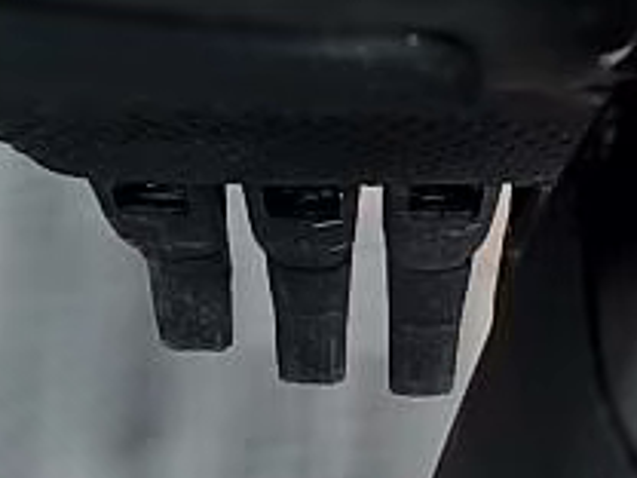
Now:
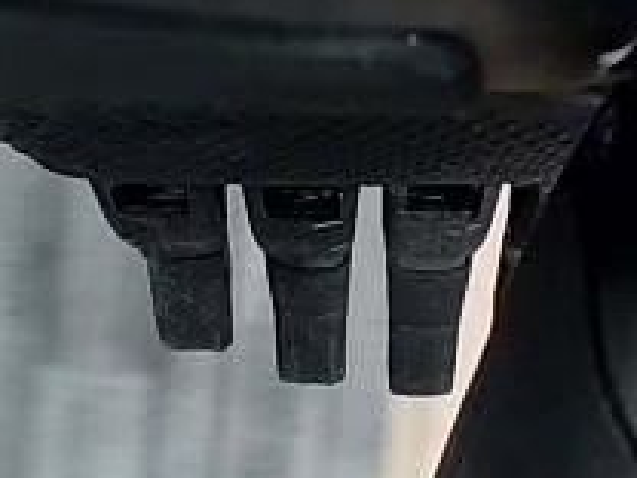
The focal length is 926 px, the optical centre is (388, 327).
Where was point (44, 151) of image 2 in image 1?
on the gripper
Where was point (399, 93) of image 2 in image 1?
on the gripper
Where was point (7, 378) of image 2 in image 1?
out of view
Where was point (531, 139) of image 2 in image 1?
on the gripper
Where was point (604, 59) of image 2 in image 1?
on the gripper
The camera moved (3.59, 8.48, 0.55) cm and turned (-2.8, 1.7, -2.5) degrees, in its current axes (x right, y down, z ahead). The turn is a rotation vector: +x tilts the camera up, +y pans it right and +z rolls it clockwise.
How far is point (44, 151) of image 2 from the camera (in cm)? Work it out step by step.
Match in image 1: it moves with the camera, so can't triangulate
Depth by eye ~ 9.4 cm
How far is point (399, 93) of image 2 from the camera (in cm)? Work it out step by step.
Match in image 1: it moves with the camera, so can't triangulate
Depth by eye ~ 6.1 cm
